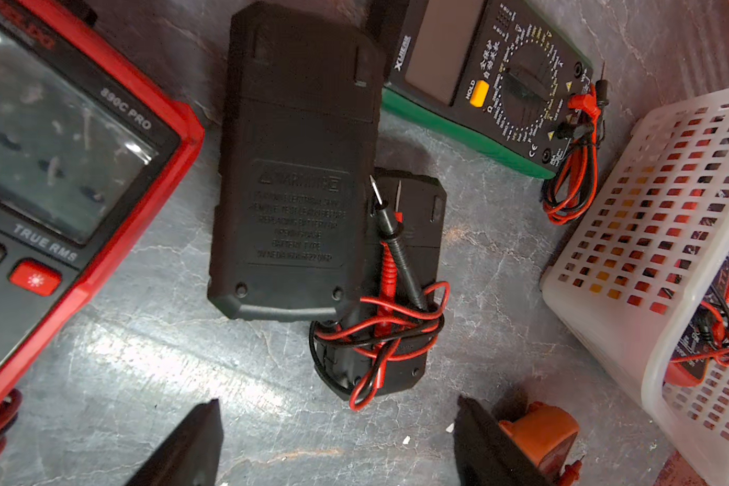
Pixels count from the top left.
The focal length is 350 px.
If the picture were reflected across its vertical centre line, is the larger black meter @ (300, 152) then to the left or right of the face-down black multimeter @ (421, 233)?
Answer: Right.
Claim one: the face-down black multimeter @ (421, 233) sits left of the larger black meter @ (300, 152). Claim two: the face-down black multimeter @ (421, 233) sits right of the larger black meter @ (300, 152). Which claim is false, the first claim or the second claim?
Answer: The first claim.
